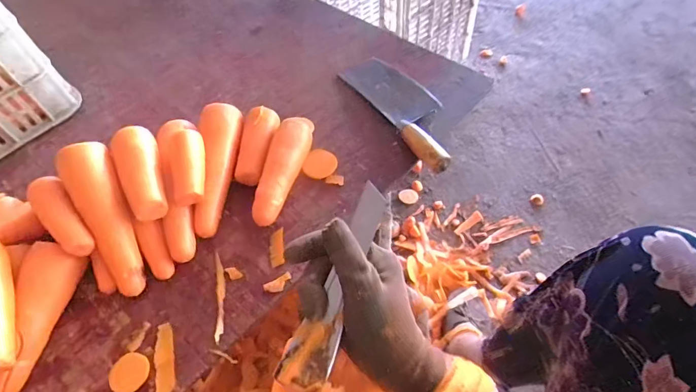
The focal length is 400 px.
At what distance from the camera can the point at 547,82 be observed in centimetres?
112.2

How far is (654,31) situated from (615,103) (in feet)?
1.049

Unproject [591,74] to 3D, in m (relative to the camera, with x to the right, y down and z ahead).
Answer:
(0.674, -0.336, 1.116)

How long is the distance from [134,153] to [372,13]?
925 millimetres

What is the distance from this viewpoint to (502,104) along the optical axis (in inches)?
42.86

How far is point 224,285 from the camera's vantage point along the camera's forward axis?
0.491 metres

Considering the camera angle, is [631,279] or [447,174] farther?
[447,174]

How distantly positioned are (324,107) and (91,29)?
0.571 metres

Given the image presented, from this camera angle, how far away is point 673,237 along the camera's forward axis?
0.378 m

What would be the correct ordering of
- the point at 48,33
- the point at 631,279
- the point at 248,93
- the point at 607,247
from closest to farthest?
the point at 631,279 < the point at 607,247 < the point at 248,93 < the point at 48,33

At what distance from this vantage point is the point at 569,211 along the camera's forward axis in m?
0.905

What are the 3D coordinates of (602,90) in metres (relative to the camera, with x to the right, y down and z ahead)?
(0.680, -0.281, 1.077)

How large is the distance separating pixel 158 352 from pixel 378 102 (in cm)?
44.9

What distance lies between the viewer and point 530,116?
3.478 ft

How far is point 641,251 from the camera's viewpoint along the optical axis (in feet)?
1.255

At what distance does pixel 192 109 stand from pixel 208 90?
0.047 metres

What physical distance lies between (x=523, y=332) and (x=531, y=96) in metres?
0.796

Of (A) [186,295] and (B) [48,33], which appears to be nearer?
(A) [186,295]

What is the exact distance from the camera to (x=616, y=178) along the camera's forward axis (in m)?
0.930

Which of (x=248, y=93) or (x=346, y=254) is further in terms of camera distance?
(x=248, y=93)

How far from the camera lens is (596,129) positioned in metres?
1.015

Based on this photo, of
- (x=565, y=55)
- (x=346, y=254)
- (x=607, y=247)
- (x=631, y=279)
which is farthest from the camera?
(x=565, y=55)

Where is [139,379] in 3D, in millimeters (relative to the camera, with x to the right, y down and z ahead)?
(-219, 192, 425)
